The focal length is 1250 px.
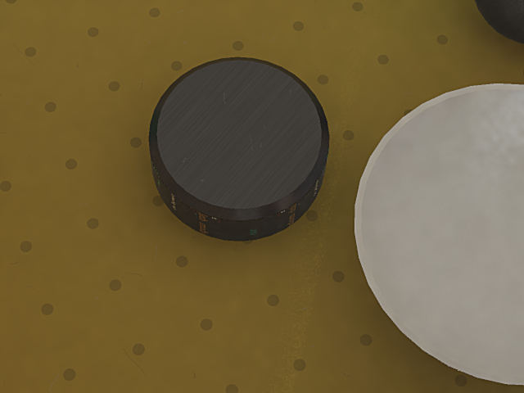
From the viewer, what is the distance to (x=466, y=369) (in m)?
0.538

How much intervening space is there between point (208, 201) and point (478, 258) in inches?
5.24

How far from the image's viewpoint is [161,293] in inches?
23.24

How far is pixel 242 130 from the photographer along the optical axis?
586 millimetres

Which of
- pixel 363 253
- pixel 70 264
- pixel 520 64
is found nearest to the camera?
pixel 363 253

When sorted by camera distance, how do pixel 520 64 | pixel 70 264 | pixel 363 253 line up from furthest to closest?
pixel 520 64, pixel 70 264, pixel 363 253

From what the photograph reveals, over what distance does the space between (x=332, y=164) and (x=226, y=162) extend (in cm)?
6.5

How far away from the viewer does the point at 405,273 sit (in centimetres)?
58.8

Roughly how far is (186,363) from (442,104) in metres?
0.170

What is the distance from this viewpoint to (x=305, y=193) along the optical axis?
57.8cm

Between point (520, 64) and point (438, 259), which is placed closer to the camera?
point (438, 259)

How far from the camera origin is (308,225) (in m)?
0.606

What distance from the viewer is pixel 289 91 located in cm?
59.4

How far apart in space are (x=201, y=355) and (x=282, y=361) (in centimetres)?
3.8

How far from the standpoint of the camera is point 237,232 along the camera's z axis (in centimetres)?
58.6

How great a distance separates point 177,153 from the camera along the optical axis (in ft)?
1.903

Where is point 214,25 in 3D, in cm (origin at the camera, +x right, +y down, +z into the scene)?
(-2.5, -8.8, 64.7)

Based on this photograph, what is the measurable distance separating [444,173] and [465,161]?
0.012 meters

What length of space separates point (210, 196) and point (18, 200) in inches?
3.96

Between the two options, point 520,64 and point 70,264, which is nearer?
point 70,264

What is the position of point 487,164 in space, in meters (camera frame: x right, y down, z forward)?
(0.110, -0.016, 0.612)

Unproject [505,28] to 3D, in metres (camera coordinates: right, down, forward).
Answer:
(0.120, -0.083, 0.616)
